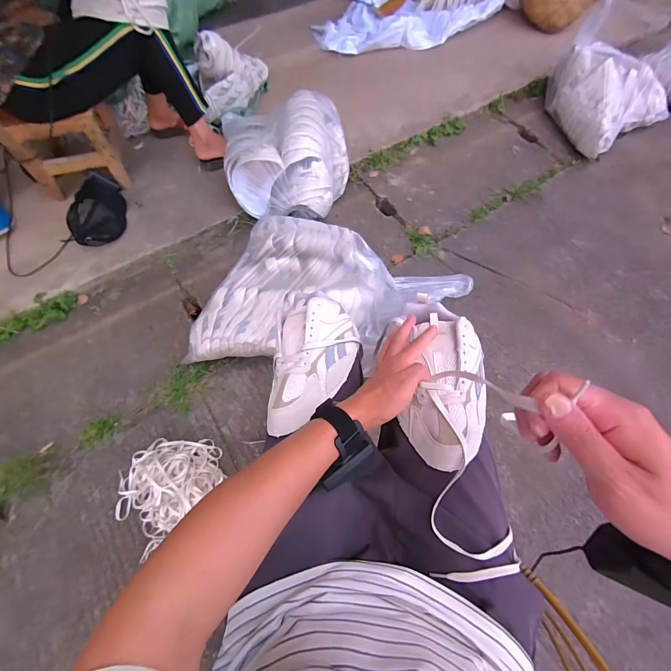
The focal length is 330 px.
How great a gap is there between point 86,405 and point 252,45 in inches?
67.97

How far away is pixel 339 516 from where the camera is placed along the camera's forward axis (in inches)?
16.34

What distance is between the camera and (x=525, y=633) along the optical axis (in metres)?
0.368

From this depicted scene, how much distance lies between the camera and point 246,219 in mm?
1179

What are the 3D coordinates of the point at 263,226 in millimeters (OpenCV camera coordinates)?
(-223, -338, 1016)

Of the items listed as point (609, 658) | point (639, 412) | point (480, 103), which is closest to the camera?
point (639, 412)

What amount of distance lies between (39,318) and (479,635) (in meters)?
1.266

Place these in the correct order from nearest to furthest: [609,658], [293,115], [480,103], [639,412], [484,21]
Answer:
[639,412], [609,658], [293,115], [480,103], [484,21]

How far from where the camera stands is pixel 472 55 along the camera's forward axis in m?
1.667

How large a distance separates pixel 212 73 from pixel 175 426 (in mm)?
1318

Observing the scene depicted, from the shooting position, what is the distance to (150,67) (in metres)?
1.031

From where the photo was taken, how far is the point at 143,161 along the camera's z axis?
49.88 inches

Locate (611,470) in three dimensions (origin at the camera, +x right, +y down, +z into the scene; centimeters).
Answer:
(16.5, 8.0, 19.5)

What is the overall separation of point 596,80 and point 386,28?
987 mm

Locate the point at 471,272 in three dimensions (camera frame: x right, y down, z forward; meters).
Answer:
(0.485, -0.224, 1.169)

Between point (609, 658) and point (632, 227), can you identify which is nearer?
point (609, 658)

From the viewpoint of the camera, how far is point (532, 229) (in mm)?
1294

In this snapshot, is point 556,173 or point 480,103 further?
point 480,103

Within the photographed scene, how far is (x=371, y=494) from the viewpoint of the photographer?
16.97 inches

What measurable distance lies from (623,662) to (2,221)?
2009 mm

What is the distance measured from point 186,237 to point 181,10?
105.9 cm

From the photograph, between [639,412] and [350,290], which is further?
[350,290]

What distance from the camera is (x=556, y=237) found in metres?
1.265
